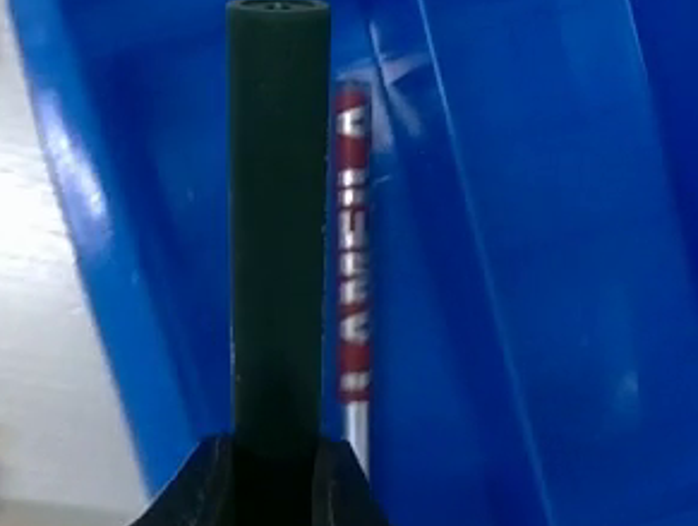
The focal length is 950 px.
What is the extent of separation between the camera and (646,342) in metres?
0.303

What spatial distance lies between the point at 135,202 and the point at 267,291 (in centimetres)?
9.0

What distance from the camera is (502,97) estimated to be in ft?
0.959

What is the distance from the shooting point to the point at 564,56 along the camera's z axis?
0.296m

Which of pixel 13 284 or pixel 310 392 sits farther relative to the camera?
pixel 13 284

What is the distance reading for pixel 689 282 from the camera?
305mm

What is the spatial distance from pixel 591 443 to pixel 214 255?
13.3 cm

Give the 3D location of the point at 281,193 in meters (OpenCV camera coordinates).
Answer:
(-0.008, -0.009, 0.119)

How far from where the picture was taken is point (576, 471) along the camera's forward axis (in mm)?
300

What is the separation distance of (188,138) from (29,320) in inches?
2.82

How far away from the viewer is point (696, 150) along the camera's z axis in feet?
0.937

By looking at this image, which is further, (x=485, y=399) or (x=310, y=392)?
(x=485, y=399)

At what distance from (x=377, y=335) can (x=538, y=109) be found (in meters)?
0.085

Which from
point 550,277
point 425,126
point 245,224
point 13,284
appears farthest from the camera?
point 550,277

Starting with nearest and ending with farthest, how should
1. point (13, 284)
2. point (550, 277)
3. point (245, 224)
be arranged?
point (245, 224) → point (13, 284) → point (550, 277)

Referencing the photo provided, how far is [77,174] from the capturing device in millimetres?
197

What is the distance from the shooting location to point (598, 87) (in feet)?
0.978

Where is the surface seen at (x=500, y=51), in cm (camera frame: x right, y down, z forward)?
(4.5, -6.3, 29.2)

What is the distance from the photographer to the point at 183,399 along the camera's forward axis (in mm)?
207

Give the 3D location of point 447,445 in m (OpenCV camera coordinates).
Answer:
(0.031, 0.057, 0.292)

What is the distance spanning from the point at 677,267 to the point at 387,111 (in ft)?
0.346

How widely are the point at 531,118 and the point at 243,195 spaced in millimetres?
190

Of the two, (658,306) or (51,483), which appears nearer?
(51,483)
